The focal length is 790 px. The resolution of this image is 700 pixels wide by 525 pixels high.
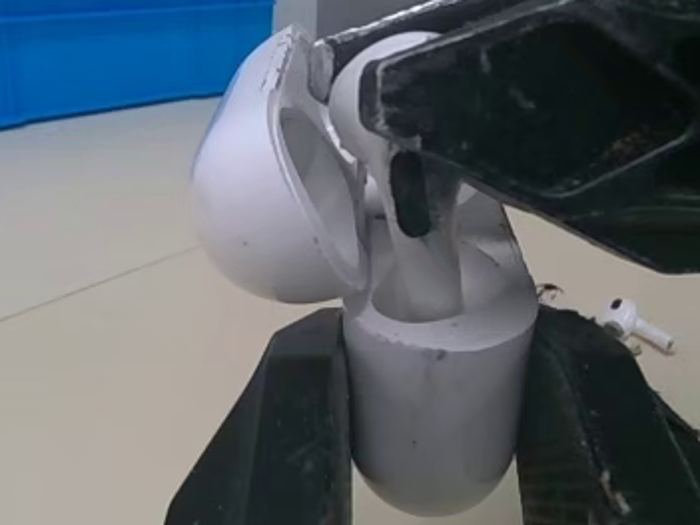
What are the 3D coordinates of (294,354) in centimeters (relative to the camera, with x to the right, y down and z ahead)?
(-0.5, 0.9, 7.9)

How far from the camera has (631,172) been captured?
0.067 meters

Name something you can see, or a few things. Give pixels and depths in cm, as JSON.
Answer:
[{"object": "earbud case", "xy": [429, 436], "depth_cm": 7.9}, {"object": "lid", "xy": [250, 188], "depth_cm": 6.7}]

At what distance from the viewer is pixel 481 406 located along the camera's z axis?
77 millimetres

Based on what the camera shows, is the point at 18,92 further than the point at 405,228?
Yes

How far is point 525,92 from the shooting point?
65 millimetres

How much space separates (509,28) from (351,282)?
0.026m

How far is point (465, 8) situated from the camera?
82 mm

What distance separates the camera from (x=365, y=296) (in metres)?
0.079

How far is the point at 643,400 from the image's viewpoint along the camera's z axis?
0.224 ft

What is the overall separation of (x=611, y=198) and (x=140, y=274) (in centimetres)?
30.4

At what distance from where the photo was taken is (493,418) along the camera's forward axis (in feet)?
0.258

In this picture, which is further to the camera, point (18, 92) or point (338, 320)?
point (18, 92)

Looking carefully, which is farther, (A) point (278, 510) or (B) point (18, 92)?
(B) point (18, 92)

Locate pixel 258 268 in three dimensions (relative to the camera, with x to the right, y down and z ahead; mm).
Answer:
(-8, 0, 72)

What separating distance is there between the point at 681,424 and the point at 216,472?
40 millimetres

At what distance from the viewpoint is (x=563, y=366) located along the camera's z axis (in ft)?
0.240
